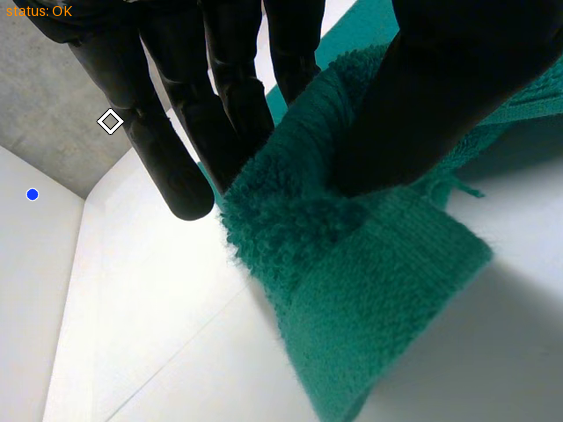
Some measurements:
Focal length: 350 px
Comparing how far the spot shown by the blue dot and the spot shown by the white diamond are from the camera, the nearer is the spot shown by the blue dot.
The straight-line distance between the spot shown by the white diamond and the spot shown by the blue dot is 182 mm.
